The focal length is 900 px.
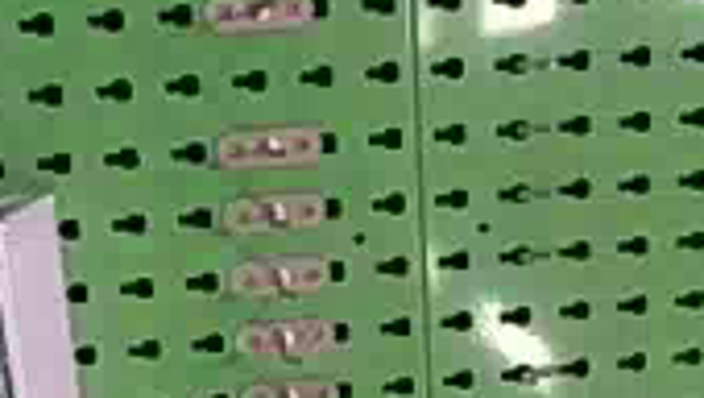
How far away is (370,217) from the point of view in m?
0.697

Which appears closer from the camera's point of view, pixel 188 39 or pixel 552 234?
pixel 188 39

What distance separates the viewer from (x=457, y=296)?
71.4cm

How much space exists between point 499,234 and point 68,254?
333 millimetres

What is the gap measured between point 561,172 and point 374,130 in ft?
0.498

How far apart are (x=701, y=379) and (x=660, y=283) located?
0.095 m

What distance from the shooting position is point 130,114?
2.178 feet

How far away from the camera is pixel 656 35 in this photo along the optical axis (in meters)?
0.707

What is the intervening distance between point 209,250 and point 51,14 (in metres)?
0.203

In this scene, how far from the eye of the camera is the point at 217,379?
2.289 feet

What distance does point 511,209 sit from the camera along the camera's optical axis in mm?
710

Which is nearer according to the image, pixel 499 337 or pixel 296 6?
pixel 296 6

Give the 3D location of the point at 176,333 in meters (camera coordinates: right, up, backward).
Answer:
(-0.137, -0.105, -0.689)

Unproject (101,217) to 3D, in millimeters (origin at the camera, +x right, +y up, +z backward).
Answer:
(-188, -15, -671)

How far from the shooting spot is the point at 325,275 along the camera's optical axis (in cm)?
69.7

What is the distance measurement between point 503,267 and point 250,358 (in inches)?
8.40

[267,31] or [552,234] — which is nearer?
[267,31]

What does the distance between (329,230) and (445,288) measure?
0.342 ft

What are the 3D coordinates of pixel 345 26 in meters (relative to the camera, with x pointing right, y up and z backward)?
(-0.005, 0.125, -0.677)

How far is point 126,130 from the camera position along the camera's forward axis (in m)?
0.665

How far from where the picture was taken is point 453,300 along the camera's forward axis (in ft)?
2.341
